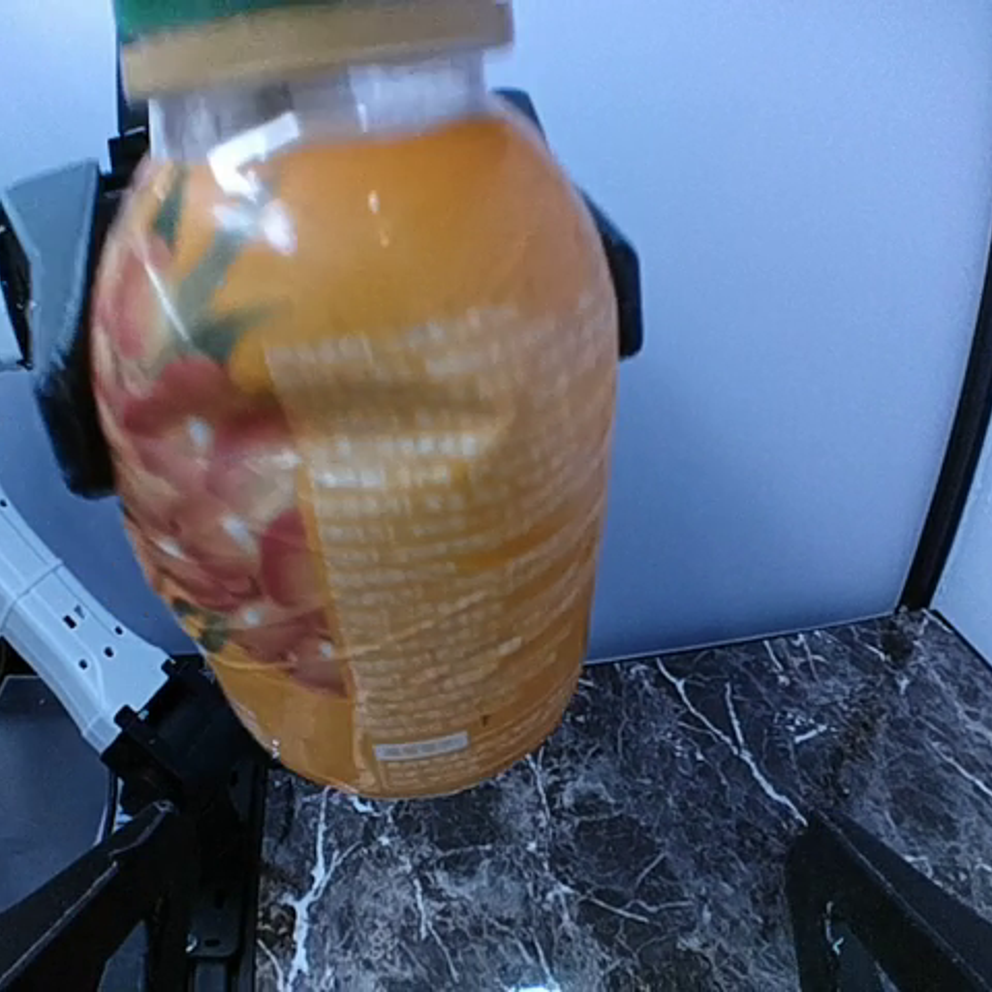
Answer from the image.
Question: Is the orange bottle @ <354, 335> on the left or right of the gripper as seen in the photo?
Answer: Should be left.

